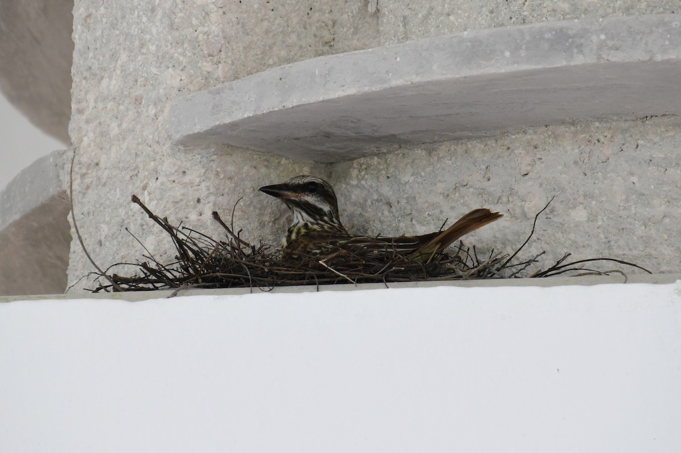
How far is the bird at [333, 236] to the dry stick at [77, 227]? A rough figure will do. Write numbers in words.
two hundred thirteen millimetres

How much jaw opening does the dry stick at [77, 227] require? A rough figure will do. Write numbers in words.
two millimetres

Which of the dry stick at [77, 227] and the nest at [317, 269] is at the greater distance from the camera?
the dry stick

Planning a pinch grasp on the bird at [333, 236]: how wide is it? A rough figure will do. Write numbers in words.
forty-nine millimetres

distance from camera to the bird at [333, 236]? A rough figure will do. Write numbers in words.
seven hundred eighty-six millimetres

